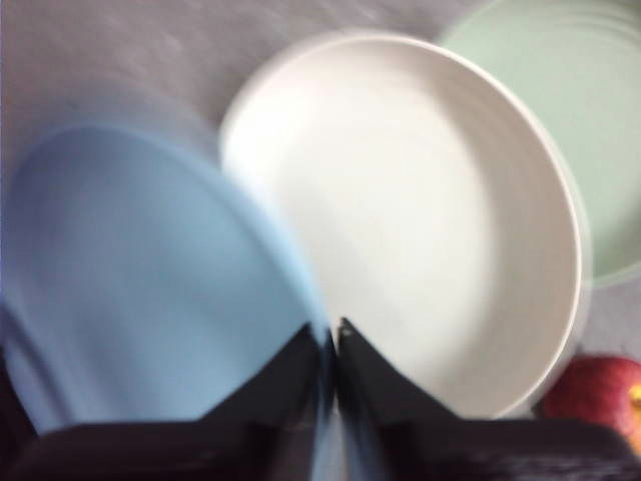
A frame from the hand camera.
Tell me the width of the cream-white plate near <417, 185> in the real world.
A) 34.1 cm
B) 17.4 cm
B
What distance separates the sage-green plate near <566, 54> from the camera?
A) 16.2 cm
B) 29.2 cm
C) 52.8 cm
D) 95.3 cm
B
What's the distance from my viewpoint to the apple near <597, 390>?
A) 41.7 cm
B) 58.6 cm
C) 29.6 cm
C
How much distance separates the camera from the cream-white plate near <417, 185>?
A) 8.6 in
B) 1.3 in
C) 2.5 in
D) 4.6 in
A
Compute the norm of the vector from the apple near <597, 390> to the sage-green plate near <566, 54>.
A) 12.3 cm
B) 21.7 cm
B
